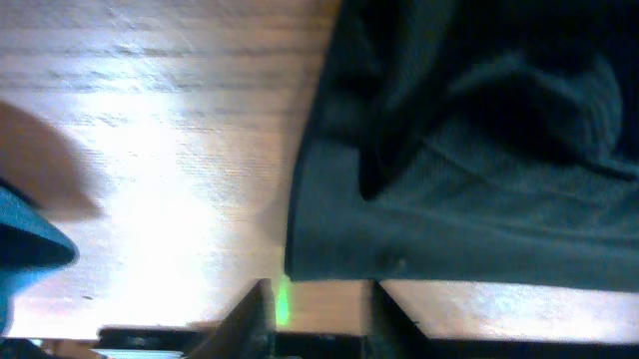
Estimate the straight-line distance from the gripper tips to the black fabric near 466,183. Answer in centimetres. 6.6
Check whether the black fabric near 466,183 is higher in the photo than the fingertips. yes
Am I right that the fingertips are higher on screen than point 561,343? yes
